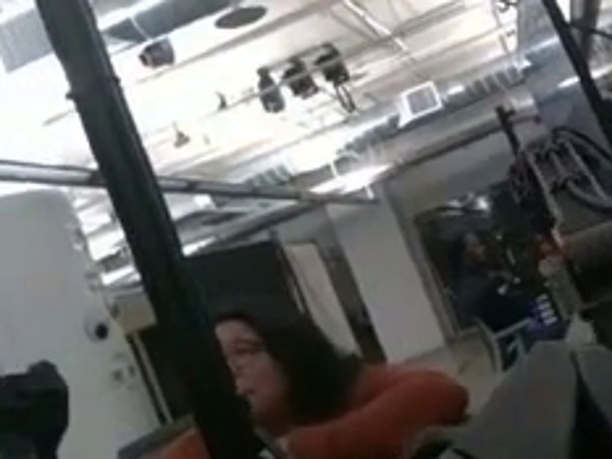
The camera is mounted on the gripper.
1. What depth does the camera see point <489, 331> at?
I'd estimate 4.343 metres.
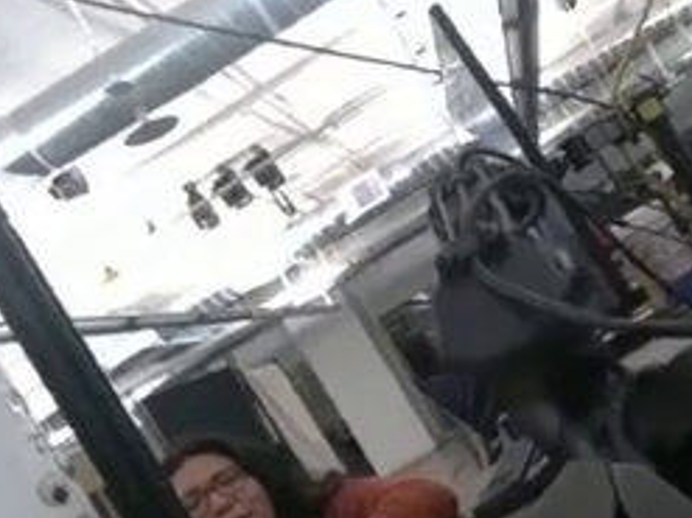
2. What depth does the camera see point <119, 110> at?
I'd estimate 3.852 metres.
